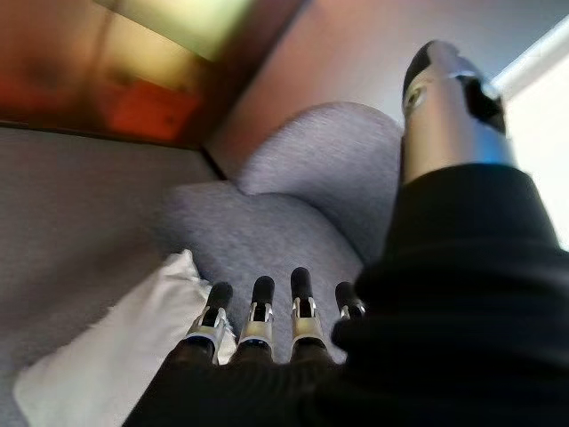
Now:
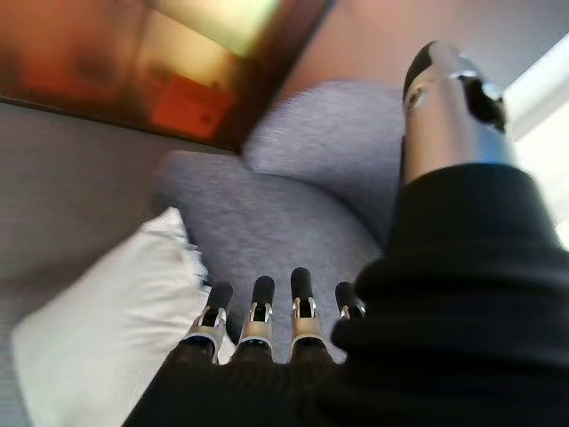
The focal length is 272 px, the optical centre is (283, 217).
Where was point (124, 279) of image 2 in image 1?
[152, 329]
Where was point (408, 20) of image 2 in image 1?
[372, 37]
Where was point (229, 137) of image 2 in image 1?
[194, 137]
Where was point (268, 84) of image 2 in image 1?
[235, 87]
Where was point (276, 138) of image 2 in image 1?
[267, 164]
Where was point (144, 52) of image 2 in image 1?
[105, 58]
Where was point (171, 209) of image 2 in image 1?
[184, 251]
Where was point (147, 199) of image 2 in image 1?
[122, 217]
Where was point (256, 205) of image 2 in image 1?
[257, 233]
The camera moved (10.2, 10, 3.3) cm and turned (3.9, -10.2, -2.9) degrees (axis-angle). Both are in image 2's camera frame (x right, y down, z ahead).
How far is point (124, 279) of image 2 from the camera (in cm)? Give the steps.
Same point in image 1: (152, 329)
Lens distortion: small
With the camera's turn undone = (152, 329) rotated by (-3.9, 10.2, 2.9) degrees = (199, 337)
Parallax in x = 199 - 124 = 75 px
Pixels from centre = 199 - 283 = -84 px
Depth = (focal length · move right - pixels from centre · move ahead) / parallax = (272 · 10.2 - (-84) · 3.3) / 75 = (2774.4 - (-277.2)) / 75 = 3051.6 / 75 = 40.7 cm
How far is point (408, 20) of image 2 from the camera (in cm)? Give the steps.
Same point in image 1: (372, 37)
Lens distortion: small
With the camera's turn undone = (372, 37) rotated by (-3.9, 10.2, 2.9) degrees = (433, 56)
Parallax in y = 56 - 20 = 36 px
Pixels from centre = 56 - 217 = -161 px
Depth = (focal length · move down - pixels from centre · move ahead) / parallax = (272 · 10 - (-161) · 3.3) / 36 = (2720 - (-531.3)) / 36 = 3251.3 / 36 = 90.3 cm
